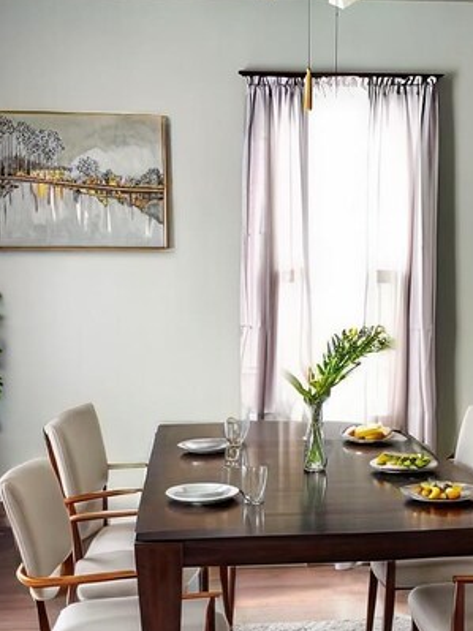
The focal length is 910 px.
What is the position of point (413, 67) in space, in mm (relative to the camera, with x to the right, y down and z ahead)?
(988, -1362, 5221)

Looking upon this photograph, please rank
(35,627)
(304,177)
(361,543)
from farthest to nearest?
(304,177), (35,627), (361,543)

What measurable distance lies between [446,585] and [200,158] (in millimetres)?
3072

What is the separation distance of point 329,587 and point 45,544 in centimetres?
202

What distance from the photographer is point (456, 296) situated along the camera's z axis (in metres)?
5.26

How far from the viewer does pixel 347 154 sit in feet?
16.8

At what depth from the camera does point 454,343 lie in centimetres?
527

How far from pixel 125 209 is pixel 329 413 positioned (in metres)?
1.59

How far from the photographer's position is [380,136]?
5100mm

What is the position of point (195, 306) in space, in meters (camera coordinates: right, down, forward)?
(-0.23, -0.04, 5.22)

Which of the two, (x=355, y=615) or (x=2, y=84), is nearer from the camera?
(x=355, y=615)

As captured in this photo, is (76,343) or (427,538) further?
(76,343)

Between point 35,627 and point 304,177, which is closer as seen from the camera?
point 35,627

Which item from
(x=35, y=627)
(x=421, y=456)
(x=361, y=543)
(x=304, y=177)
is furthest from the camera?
(x=304, y=177)

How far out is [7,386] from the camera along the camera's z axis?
5.18 m

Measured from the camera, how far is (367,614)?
3.52m

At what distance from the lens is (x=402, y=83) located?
5.12 metres

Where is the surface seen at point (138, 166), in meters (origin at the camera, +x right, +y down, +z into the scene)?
(-0.53, -0.79, 5.15)

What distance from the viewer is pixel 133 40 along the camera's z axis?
16.9 ft

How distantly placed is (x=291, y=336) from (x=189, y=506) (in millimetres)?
2606

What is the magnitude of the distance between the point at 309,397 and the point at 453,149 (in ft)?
9.27

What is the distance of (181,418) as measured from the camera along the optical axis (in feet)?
17.1

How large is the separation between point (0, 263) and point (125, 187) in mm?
802
